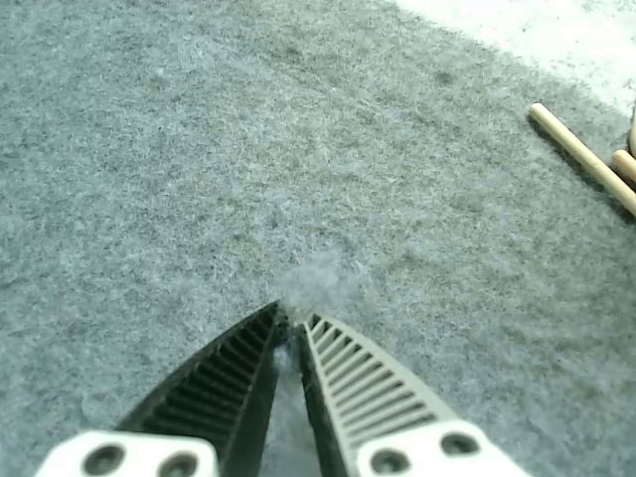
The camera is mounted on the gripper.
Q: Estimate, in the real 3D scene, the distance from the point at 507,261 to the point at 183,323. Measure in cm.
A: Around 12.1 centimeters, point to point.
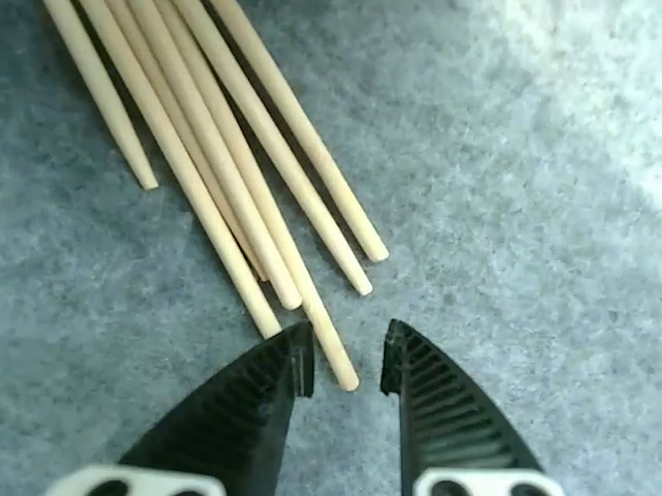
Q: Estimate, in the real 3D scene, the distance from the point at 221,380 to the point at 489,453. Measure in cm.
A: Around 5.5 centimeters, point to point.
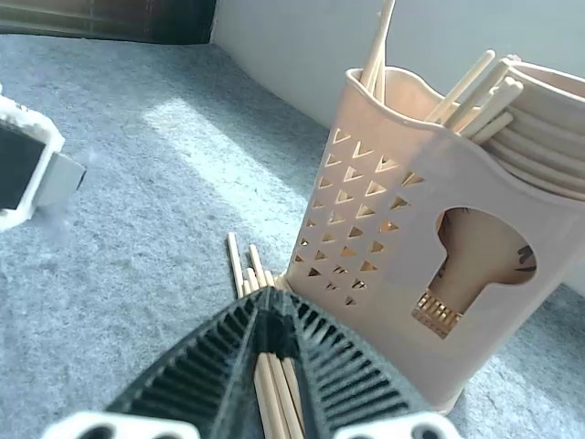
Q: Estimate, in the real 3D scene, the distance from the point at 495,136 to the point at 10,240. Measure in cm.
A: Around 29.0 centimeters, point to point.
